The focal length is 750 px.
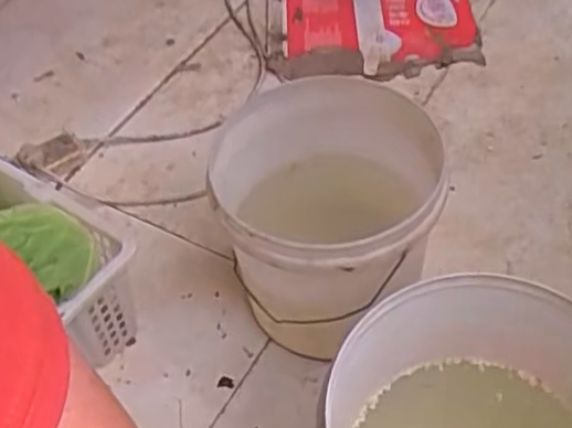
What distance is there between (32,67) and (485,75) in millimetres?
690

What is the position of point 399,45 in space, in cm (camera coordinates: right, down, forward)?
(17.3, -25.7, 112.9)

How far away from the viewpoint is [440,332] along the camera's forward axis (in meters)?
0.668

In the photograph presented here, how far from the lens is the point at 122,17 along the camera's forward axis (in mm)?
1273

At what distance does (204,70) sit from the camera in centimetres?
116.3

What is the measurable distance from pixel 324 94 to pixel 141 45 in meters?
0.428

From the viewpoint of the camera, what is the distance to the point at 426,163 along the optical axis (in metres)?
0.779

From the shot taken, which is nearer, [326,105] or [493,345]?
[493,345]

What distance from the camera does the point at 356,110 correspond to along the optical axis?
82.2 centimetres

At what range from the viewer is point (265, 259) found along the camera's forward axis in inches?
27.71

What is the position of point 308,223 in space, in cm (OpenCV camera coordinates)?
(2.6, 1.1, 85.4)

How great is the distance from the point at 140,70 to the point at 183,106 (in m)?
0.082

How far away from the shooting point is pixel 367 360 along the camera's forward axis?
65.4cm

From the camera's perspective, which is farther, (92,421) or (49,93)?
(49,93)

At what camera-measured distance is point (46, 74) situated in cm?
115.4

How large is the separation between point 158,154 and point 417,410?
0.554 meters

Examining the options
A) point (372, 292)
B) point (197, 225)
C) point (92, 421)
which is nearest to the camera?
point (92, 421)

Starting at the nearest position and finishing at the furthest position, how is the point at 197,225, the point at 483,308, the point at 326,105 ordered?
the point at 483,308 → the point at 326,105 → the point at 197,225

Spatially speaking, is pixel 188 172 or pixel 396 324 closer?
pixel 396 324

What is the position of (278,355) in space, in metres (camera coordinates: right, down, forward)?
(-0.008, 0.166, 0.876)

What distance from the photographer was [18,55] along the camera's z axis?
115.3 cm

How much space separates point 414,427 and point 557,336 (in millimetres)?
153

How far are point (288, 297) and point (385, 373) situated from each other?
128 millimetres
